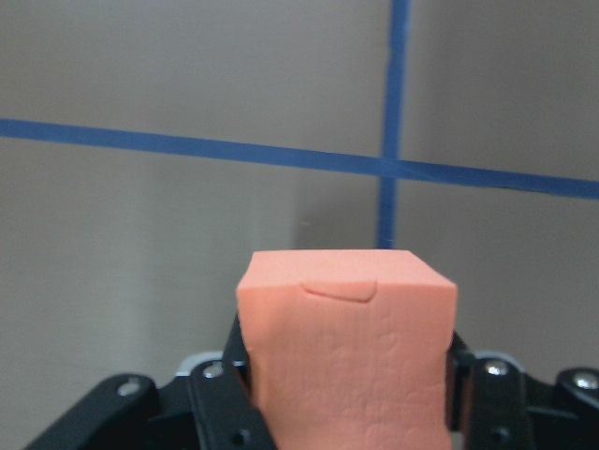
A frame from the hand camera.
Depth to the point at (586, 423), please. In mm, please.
98 mm

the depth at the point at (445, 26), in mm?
235 mm

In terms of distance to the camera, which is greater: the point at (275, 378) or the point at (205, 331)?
the point at (205, 331)

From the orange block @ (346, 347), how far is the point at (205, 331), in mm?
129 mm

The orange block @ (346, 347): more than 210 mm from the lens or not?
no

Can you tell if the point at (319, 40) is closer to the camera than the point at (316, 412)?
no

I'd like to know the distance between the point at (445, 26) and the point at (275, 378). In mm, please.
206 mm

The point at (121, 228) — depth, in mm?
233 mm

